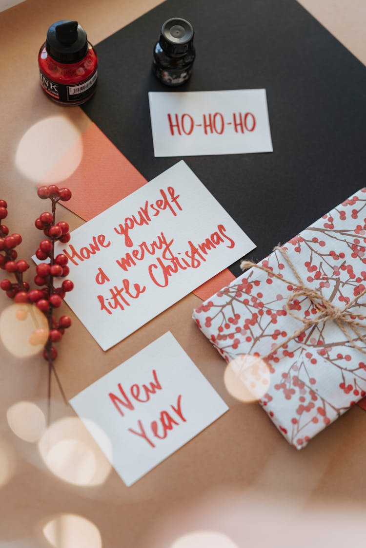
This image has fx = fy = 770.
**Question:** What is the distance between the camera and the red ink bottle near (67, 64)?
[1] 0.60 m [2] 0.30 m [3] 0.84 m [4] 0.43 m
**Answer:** [1] 0.60 m

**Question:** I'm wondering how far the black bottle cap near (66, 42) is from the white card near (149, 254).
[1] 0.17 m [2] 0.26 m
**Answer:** [1] 0.17 m

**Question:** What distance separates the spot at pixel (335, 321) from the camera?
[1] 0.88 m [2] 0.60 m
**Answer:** [2] 0.60 m

